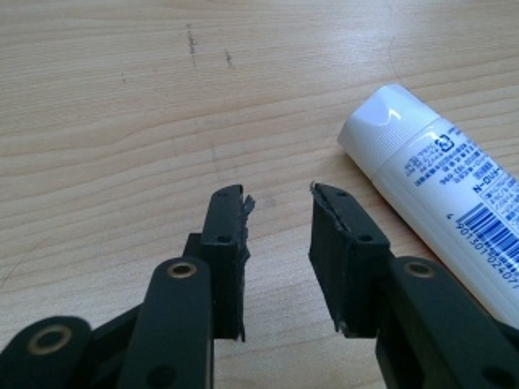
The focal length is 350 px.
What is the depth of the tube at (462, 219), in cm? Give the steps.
Real span ≈ 3.9 cm
Endpoints: (434, 248), (508, 174)
Span in the image = √((508 - 434)² + (248 - 174)²) = 105 px
Depth = focal length × real span / span in the image = 350 × 3.9 / 105 = 13.0 cm
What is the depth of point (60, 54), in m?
0.22
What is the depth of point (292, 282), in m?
0.15
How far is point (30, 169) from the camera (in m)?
0.18
